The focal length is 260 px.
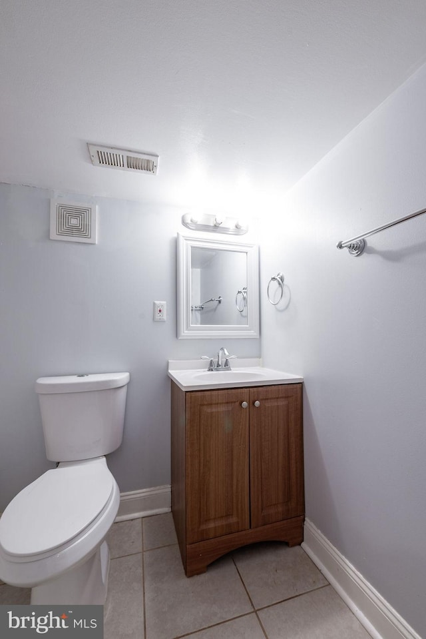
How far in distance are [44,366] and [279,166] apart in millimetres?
1675

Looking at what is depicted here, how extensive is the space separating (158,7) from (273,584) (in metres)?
2.06

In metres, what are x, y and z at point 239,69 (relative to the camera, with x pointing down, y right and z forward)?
(-0.83, 0.09, 0.86)

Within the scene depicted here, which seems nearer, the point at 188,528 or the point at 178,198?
the point at 188,528

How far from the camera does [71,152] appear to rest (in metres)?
1.23

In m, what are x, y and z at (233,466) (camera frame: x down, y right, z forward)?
(0.69, 0.10, 1.21)

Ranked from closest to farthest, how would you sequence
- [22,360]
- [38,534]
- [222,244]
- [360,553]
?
[38,534] → [360,553] → [22,360] → [222,244]

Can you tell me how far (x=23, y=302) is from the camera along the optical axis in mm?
1437

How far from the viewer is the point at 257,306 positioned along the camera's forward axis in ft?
6.13

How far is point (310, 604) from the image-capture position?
1021 millimetres

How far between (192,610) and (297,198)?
196cm

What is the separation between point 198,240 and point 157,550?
68.7 inches

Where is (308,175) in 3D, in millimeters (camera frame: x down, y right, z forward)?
(-768, 510, 1375)

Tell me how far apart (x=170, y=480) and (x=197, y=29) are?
81.5 inches

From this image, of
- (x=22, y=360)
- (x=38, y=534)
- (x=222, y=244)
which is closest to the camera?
(x=38, y=534)

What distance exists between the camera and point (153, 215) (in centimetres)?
167

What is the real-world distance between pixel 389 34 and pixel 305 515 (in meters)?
1.93

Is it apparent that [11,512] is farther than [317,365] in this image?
No

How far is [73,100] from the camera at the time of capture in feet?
3.16

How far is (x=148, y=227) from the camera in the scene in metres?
1.66

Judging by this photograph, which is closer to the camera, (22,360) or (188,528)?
(188,528)

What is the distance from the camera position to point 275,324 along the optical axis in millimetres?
1679

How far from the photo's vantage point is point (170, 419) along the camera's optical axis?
1618 millimetres
